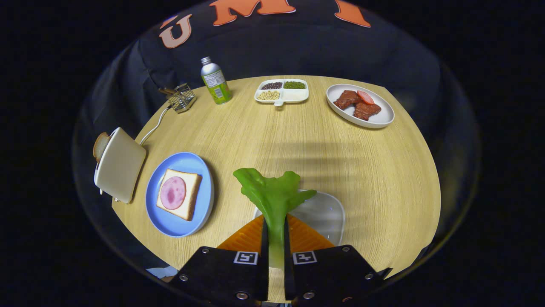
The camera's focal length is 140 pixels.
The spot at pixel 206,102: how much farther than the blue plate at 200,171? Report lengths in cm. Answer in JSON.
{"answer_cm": 18.8}
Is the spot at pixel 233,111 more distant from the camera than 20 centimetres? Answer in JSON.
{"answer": true}
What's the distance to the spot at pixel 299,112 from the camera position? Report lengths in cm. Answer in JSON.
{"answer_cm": 32.3}
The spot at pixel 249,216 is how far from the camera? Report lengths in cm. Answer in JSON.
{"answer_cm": 20.7}
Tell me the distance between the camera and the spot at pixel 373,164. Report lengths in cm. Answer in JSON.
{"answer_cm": 22.2}
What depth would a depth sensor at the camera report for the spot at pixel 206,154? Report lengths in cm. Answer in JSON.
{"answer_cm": 29.1}
